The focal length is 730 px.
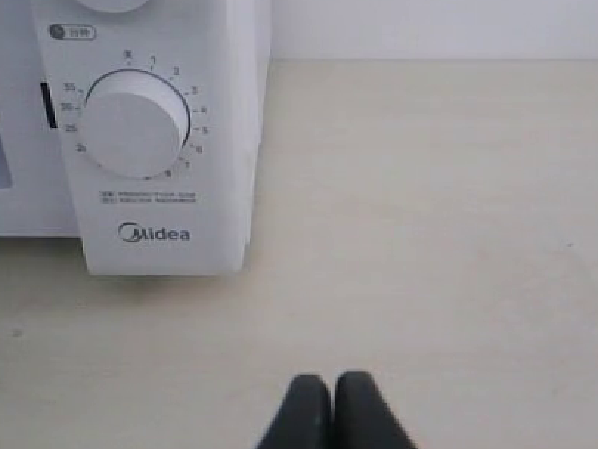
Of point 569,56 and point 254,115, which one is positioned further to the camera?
point 569,56

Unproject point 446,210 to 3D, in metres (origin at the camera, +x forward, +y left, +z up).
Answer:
(0.473, -0.097, 0.009)

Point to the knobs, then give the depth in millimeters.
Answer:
(136, 124), 320 millimeters

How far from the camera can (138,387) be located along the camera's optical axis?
1.142 feet

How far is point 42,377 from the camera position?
0.35 meters

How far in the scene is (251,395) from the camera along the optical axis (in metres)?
0.34

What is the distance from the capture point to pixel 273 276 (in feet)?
1.37

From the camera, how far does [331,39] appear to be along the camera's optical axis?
0.67 m

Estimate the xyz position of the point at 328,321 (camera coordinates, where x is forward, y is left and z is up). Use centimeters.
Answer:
(38.6, -1.6, -5.2)

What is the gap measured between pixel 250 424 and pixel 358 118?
0.32m

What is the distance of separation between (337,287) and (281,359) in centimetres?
6.4

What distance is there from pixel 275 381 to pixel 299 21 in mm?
402

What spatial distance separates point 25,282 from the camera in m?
0.41

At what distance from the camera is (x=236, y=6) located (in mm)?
325

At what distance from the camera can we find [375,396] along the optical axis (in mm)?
103

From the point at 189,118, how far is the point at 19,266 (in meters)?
0.16

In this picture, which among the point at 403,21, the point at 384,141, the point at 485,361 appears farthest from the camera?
the point at 403,21

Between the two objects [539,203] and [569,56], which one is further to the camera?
[569,56]
